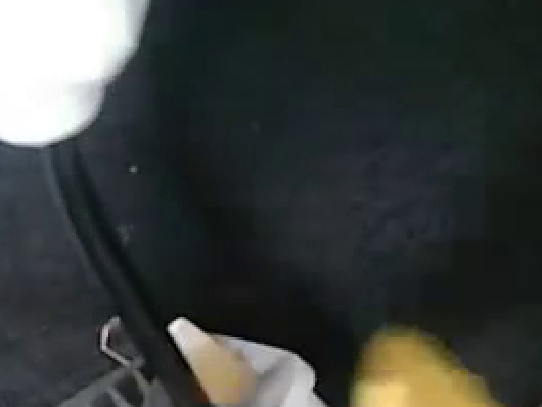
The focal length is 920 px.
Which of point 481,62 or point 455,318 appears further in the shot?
point 455,318

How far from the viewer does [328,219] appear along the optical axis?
0.358 feet

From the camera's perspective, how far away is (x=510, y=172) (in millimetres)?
106

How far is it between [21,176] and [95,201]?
1.1 cm

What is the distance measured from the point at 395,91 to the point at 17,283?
0.178ft

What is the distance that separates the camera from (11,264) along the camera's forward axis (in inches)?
4.52

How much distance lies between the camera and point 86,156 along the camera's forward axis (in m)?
0.101

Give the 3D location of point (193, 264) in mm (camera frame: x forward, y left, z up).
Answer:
(113, 10, -8)

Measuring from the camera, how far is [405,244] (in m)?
0.112

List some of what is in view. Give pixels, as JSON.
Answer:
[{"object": "black cable", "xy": [107, 254]}]

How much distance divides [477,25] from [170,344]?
0.171 feet

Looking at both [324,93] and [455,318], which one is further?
[455,318]

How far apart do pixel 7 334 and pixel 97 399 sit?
0.061 ft

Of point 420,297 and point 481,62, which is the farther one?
point 420,297

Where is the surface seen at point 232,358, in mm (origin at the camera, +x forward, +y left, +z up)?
(122, 5, -21)

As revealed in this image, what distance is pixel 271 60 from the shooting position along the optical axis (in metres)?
0.094

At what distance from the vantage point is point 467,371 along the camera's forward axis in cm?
13.0

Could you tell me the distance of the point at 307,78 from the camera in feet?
0.315
